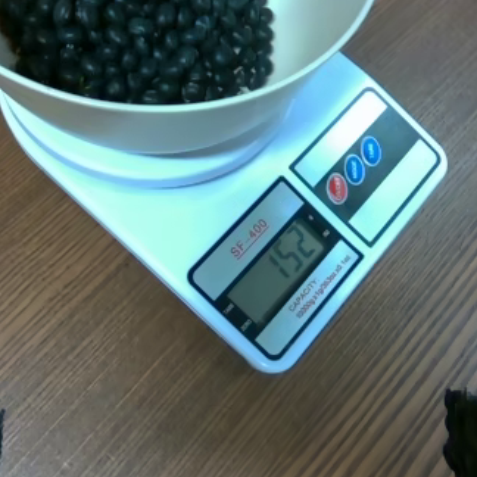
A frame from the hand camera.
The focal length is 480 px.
The bowl at 318,8: how do the jaws need to move on all three axes to get there, in metres?
right by 0.037 m, up by 0.074 m, forward by 0.159 m
What's the distance from my viewpoint to the crisp scale at 259,224, in metres?
0.222 m
If I'm looking through this camera, how far away is the display at 280,270, in metres?
0.220 m
Is the display at 280,270 right of the gripper or left of it?
right
right of the claw: the crisp scale at 259,224?
yes
